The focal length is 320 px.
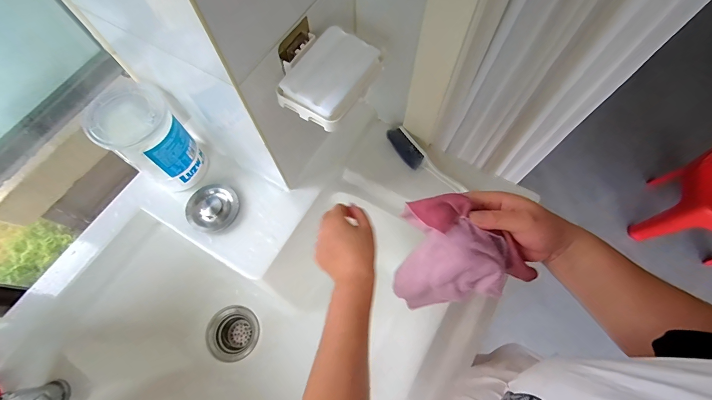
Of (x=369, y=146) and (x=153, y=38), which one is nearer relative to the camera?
(x=153, y=38)

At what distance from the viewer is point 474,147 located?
34.88 inches

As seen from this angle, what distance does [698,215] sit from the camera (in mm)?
1232

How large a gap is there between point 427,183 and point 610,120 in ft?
6.347

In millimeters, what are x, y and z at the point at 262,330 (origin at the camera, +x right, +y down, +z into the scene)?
(-205, 286, 707)

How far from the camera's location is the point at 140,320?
0.620 metres

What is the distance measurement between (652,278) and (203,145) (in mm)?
666

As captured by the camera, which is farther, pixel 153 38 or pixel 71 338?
pixel 71 338

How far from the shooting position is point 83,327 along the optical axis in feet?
1.767

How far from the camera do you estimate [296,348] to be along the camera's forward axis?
0.687m

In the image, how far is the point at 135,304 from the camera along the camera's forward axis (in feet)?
2.044

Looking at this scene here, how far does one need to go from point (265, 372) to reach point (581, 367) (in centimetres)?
58.5

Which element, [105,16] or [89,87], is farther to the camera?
[89,87]

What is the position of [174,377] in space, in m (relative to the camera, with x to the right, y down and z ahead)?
(-0.348, 0.340, 0.621)

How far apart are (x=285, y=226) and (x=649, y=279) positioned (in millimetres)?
468

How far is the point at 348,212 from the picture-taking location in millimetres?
472

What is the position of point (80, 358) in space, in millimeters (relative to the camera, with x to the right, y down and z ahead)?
(-439, 254, 516)

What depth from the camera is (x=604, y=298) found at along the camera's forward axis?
0.336 meters

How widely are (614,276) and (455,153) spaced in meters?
0.614

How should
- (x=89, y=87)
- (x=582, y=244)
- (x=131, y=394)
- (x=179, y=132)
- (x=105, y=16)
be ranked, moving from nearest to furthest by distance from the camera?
(x=582, y=244), (x=105, y=16), (x=179, y=132), (x=131, y=394), (x=89, y=87)

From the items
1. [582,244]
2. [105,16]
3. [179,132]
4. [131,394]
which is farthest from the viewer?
[131,394]

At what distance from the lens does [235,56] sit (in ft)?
1.544

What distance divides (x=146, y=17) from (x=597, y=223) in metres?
1.796
